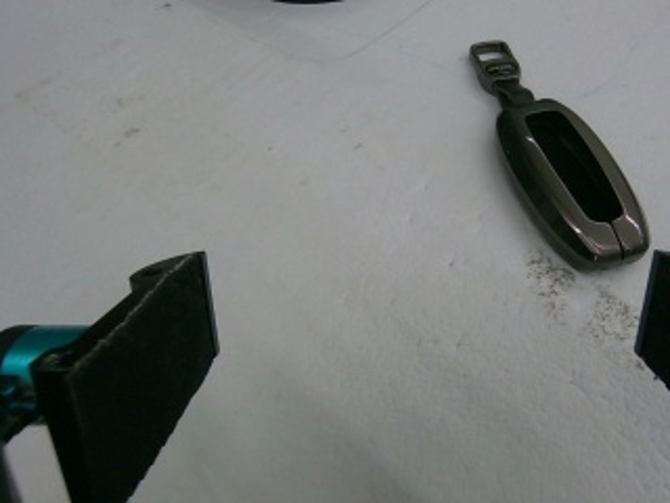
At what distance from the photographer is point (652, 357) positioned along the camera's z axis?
84 mm

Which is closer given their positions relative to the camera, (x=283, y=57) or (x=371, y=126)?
(x=371, y=126)

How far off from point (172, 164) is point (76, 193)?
0.155ft

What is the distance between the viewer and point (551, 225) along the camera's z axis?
16.2 cm

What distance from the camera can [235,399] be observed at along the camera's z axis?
157mm

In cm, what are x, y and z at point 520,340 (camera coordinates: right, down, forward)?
(6.3, 3.1, 15.1)

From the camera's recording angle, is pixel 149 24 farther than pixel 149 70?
Yes

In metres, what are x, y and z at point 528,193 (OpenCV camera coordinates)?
(0.076, -0.023, 0.173)

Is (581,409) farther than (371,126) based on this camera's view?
No

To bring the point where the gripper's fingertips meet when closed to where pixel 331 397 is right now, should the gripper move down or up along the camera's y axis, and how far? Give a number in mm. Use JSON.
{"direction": "down", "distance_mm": 42}

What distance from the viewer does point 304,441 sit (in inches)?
5.71

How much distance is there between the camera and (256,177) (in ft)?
0.718

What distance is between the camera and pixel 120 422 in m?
0.068

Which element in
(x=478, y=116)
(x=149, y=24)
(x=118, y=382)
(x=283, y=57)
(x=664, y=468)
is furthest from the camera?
(x=149, y=24)

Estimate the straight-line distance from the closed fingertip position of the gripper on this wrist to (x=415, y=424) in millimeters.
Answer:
57

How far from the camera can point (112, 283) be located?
0.195m

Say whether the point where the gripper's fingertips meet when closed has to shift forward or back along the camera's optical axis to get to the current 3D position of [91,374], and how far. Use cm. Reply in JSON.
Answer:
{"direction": "back", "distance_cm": 4.9}

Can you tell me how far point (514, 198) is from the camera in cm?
18.7

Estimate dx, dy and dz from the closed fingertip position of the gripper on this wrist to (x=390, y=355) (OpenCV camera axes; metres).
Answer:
(0.000, 0.029, 0.045)

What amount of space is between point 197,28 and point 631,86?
269 mm

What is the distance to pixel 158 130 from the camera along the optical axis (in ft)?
0.826

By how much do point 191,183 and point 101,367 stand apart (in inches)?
6.69

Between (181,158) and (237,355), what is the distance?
116 millimetres

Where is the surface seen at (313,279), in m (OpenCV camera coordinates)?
(-0.008, 0.011, 0.180)

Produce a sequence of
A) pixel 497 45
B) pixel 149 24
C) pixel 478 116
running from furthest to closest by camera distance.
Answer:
pixel 149 24 → pixel 497 45 → pixel 478 116

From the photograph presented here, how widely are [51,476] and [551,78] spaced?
27.1 cm

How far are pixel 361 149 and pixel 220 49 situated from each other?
5.42 inches
